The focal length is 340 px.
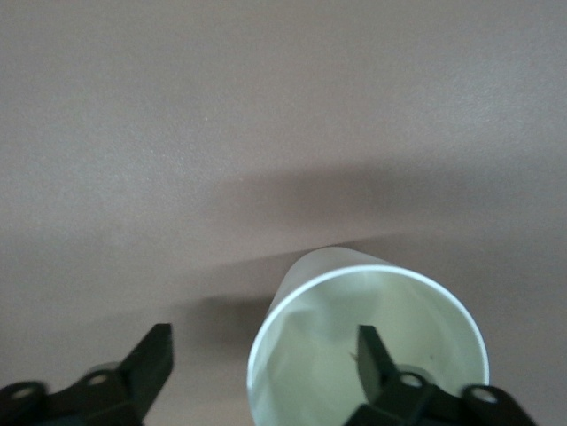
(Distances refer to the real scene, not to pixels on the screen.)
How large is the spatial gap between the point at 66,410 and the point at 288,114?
15.1cm

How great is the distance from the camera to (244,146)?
18.1 centimetres

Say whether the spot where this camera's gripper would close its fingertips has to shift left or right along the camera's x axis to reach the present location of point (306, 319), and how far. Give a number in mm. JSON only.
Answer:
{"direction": "right", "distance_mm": 22}

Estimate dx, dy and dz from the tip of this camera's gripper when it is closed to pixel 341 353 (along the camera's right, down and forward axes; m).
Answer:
(0.041, 0.013, 0.025)

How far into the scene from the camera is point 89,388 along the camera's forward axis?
10.4 cm

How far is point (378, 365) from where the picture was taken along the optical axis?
0.12m

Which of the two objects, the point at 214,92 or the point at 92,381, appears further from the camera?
the point at 214,92

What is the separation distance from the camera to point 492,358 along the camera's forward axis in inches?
7.72

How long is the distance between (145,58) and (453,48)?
16.0 centimetres

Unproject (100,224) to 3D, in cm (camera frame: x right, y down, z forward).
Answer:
(-10.0, 0.4, 18.4)

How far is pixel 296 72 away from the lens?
0.18 metres

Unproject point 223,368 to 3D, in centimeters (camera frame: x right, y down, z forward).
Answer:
(-3.5, 8.6, 19.3)

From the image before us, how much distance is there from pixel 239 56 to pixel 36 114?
11.0 centimetres

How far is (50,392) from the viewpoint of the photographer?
0.19 metres

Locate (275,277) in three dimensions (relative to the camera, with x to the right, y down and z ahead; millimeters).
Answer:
(-6, 33, 189)

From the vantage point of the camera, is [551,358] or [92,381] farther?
[551,358]

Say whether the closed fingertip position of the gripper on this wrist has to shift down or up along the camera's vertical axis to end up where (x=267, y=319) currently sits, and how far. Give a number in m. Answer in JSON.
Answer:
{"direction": "up", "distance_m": 0.028}

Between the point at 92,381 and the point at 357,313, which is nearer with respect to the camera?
the point at 92,381

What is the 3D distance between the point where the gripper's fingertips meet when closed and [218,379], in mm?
51

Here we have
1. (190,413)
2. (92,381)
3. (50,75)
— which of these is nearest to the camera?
(92,381)

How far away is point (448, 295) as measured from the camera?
127mm

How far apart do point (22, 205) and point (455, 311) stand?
0.22 metres

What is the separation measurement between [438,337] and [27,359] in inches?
8.54

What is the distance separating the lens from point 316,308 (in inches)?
7.48

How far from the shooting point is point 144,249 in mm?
186

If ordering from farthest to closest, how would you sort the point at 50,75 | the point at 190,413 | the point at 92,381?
the point at 190,413 → the point at 50,75 → the point at 92,381

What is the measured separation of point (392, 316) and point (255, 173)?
10.5 centimetres
